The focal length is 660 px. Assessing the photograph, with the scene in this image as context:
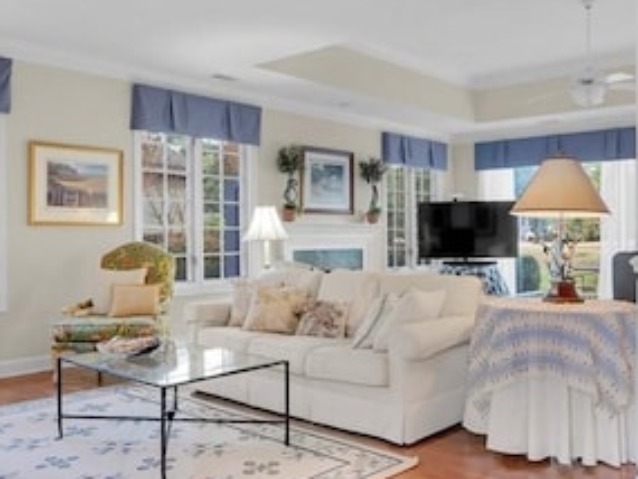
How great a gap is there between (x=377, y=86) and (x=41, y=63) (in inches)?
123

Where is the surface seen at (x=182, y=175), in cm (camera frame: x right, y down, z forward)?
(-134, -63, 652)

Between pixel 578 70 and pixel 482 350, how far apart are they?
4.56m

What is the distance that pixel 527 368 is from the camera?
10.8ft

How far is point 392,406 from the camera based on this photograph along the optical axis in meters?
3.53

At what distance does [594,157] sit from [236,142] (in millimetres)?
4429

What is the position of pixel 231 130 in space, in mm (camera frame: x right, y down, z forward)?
(-877, -1102, 6679)

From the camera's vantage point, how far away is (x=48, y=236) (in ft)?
18.1

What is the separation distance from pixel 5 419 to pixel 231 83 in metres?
3.69

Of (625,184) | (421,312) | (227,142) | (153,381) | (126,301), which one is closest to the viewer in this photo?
(153,381)

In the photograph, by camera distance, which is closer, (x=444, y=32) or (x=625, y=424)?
(x=625, y=424)

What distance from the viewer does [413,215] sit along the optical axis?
9.00 meters

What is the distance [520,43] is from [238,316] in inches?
144

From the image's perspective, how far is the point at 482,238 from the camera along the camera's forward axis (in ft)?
25.8

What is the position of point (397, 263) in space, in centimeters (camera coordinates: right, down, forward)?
(105, 31, 876)

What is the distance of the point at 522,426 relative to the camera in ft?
10.9

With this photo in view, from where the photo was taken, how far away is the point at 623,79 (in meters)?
5.04

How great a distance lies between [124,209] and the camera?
5.97m

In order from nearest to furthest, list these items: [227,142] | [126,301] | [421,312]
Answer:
[421,312] < [126,301] < [227,142]

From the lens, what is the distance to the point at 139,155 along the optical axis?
609cm

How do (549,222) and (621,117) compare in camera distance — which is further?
(549,222)

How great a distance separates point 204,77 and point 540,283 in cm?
541
